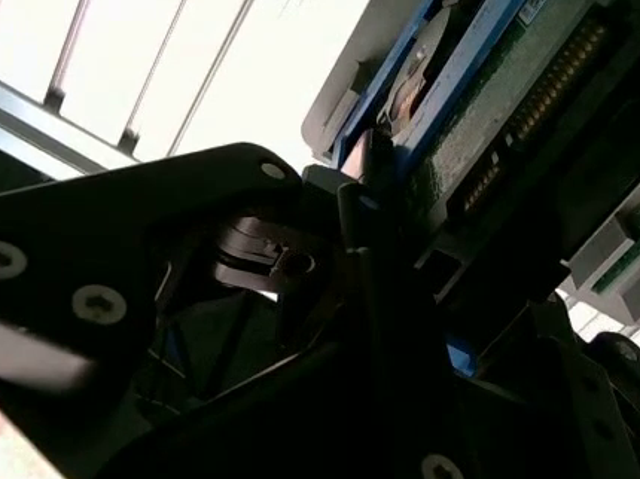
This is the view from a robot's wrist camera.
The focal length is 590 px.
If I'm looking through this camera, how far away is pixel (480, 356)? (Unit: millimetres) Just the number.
124

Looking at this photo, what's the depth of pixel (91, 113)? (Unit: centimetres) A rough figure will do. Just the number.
30

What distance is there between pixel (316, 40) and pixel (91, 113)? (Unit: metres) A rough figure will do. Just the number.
0.12

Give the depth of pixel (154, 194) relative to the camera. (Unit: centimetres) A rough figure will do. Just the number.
9

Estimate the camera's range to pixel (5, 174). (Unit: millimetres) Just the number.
1323

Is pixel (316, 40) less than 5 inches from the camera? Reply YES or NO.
NO

